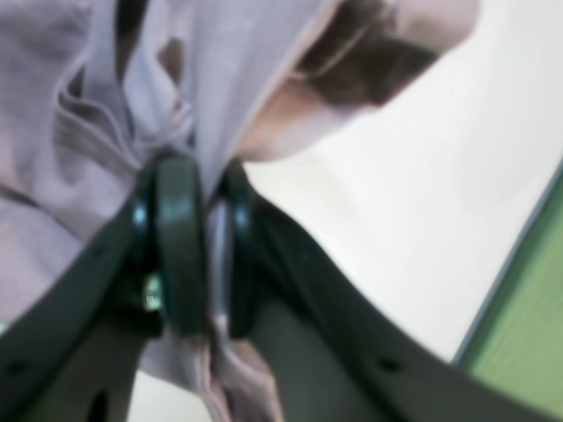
As for the spot at <334, 368> and the spot at <529, 249>, the farther away is the spot at <529, 249>.
As for the spot at <383, 228> and the spot at <25, 39>, the farther away is the spot at <383, 228>.
As for the spot at <53, 54> and the spot at <537, 319>, the farther away is the spot at <537, 319>.
Measured from the camera, the spot at <55, 128> is 14 cm away.
distance from the spot at <529, 249> to the spot at <55, 128> is roughly 28 cm
Taking depth into account, the spot at <25, 39> and the spot at <537, 319> are 34 cm apart.
